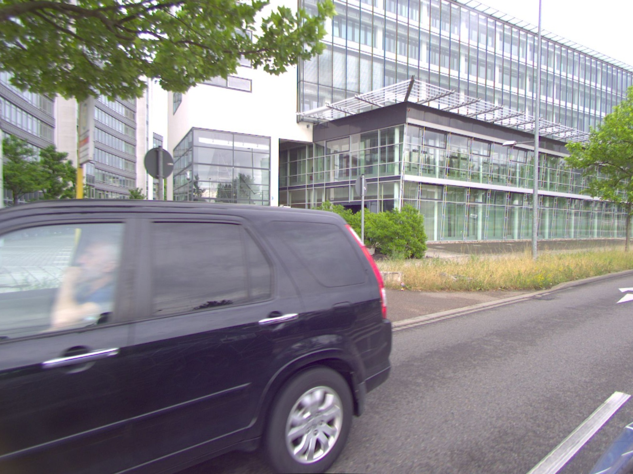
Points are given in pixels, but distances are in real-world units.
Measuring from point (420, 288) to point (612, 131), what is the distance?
1836 cm

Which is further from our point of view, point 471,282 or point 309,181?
point 309,181

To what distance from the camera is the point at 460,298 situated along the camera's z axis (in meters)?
8.97

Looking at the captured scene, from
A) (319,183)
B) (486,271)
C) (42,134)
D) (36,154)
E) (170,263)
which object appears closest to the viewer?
(170,263)

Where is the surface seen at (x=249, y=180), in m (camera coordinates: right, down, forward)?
(-5.59, -4.56, 32.70)

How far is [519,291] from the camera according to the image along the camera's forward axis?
1018cm

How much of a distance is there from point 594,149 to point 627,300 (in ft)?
52.0

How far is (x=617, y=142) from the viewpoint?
20910 mm

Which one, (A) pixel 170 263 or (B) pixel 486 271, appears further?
(B) pixel 486 271

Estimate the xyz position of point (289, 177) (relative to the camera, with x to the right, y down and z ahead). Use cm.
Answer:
(-260, -557, 3776)

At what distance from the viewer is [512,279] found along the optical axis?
11.1 m

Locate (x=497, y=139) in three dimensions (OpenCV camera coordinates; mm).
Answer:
(13976, -7219, 29936)

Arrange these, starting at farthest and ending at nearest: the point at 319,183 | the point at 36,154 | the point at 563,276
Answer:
the point at 36,154 > the point at 319,183 > the point at 563,276

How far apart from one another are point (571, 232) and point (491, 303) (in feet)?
126

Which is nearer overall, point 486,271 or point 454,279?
point 454,279

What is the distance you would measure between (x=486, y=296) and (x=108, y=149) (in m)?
78.5

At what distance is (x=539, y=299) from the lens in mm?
9215

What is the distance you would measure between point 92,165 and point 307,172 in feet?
157

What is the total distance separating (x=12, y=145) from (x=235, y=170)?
18860 millimetres

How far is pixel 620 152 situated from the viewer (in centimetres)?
2356

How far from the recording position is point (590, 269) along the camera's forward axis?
44.0ft

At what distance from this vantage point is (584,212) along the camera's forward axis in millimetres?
38765

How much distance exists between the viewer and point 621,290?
34.3 feet
